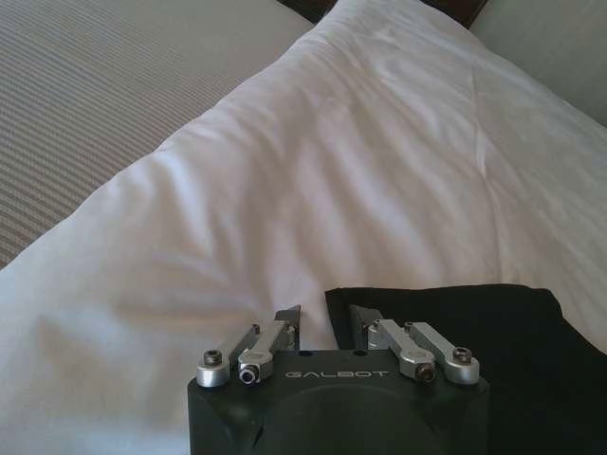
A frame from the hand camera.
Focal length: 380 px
Now determine: the surface at (13, 99) or the surface at (518, 29), which is farther from the camera?
the surface at (518, 29)
Is the surface at (506, 378) farther from the camera than the white duvet located at (313, 190), or is it the other way around?
the white duvet located at (313, 190)
closer to camera: the surface at (89, 362) or the surface at (390, 226)?
the surface at (89, 362)
